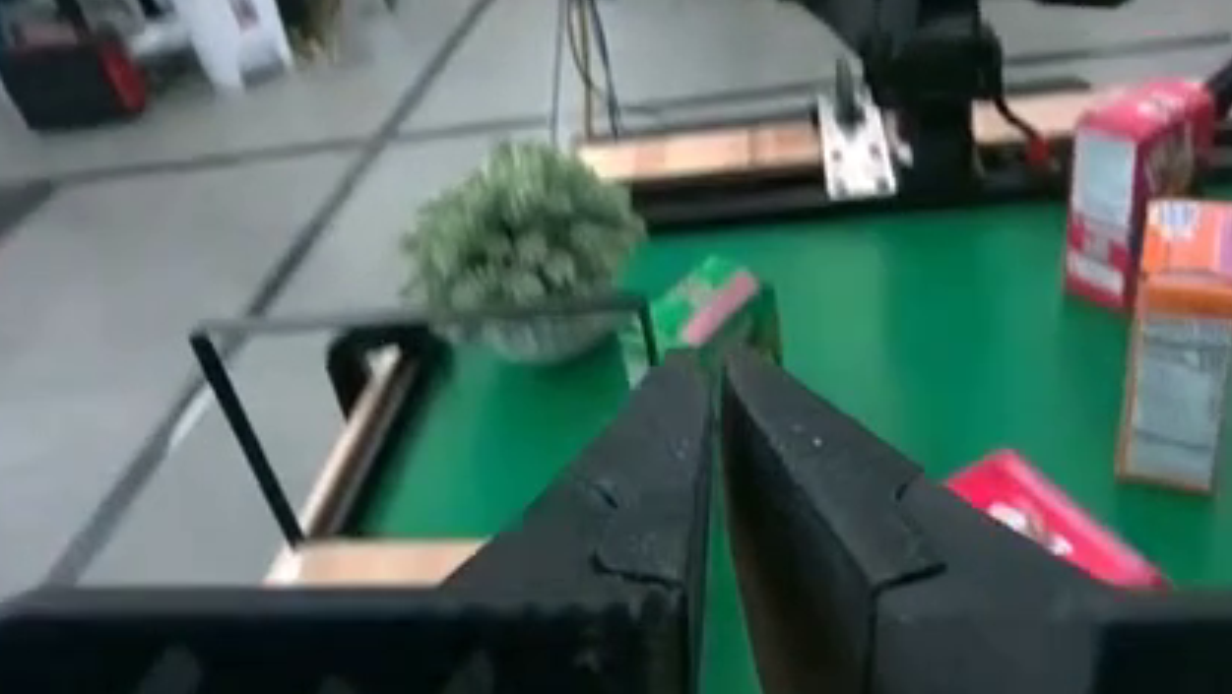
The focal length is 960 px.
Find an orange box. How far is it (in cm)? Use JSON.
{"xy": [1192, 270], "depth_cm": 40.6}
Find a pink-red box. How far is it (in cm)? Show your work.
Position in the image: (1144, 134)
Endpoints: (1067, 290), (1171, 81)
Size in pixels = sqrt((1171 - 1067)^2 + (290 - 81)^2) = 233 px
True size: about 13.7 cm
Depth = focal length * true size / size in pixels = 960 * 13.7 / 233 = 56.4 cm
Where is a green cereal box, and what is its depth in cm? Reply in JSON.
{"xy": [713, 314], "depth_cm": 44.6}
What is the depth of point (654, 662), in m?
0.037
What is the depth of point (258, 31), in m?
3.875
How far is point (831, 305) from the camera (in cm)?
63.1
